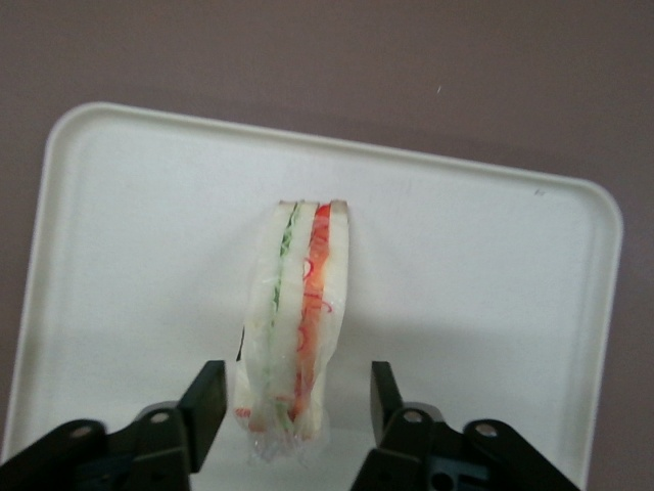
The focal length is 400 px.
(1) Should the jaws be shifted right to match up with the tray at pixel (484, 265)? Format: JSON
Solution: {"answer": true}
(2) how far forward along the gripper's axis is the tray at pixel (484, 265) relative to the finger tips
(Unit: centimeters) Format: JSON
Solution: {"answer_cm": 11.2}
